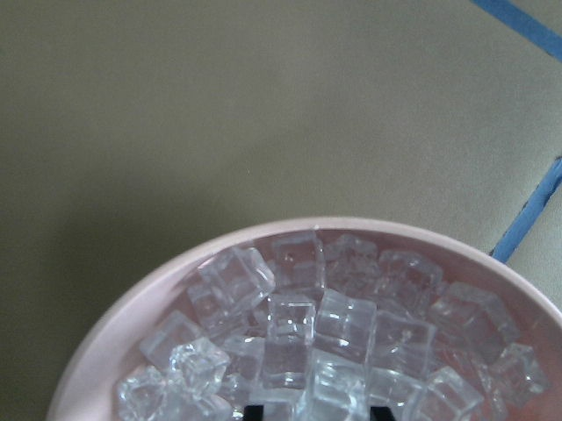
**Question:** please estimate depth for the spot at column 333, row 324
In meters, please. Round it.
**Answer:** ~0.18 meters

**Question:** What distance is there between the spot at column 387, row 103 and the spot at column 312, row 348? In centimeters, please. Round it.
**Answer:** ~13 centimeters

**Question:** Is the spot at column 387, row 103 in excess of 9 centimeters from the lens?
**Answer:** yes

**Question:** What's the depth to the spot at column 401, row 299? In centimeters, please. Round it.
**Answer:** ~17 centimeters

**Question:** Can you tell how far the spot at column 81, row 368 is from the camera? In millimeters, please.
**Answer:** ~135 millimeters

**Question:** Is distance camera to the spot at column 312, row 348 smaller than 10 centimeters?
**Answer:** no

